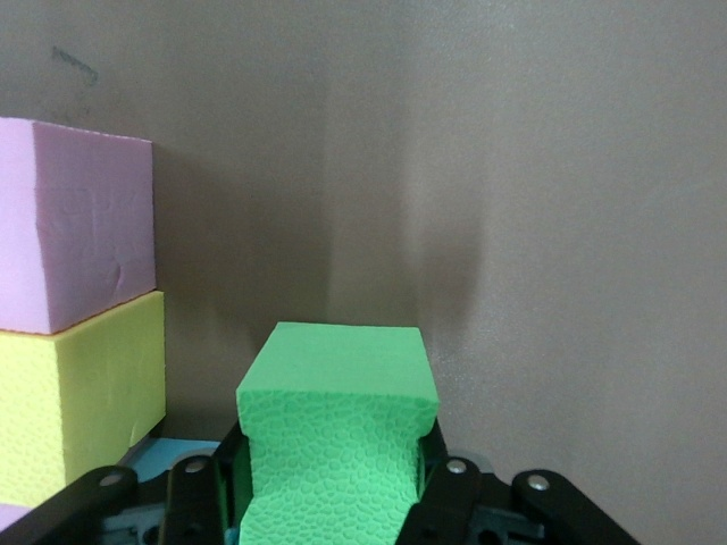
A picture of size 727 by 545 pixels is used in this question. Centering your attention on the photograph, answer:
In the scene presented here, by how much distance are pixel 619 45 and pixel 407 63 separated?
77mm

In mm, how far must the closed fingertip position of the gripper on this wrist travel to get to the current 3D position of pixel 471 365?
64

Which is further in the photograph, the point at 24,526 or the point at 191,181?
the point at 191,181

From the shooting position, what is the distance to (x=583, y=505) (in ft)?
0.322

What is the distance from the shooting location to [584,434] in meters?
0.189

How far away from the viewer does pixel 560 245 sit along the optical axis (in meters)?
0.174

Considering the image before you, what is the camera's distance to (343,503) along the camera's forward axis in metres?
0.133

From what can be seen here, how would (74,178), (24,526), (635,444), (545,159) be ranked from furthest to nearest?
1. (635,444)
2. (545,159)
3. (74,178)
4. (24,526)

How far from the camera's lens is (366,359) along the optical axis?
0.492 ft

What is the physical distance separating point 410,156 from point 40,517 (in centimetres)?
15.2

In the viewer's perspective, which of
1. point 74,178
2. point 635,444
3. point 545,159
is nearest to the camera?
point 74,178

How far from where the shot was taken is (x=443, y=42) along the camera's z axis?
0.161 m

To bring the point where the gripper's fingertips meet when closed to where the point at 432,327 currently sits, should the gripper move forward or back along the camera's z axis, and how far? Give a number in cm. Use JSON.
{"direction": "forward", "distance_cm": 2.0}

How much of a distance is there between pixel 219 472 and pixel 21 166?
0.331ft

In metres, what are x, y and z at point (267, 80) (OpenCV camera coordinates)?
(-0.038, -0.076, 0.168)

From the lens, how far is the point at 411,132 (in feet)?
0.554

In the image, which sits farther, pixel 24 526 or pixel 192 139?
pixel 192 139

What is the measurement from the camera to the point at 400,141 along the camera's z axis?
0.170 metres

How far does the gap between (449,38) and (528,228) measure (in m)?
0.078

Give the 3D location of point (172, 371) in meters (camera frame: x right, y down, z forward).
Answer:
(-0.088, 0.043, 0.197)

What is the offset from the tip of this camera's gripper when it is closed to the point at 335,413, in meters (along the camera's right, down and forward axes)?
(0.001, -0.023, -0.037)

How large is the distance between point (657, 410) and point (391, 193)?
0.145 metres

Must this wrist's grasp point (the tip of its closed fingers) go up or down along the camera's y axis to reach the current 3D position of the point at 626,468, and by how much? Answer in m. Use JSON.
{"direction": "down", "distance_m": 0.022}

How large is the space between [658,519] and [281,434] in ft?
0.591

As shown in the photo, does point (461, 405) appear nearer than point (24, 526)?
No

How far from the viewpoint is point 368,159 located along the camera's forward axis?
0.564 ft

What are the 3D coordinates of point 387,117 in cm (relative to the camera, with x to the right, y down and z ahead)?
(0.8, -6.1, 16.8)
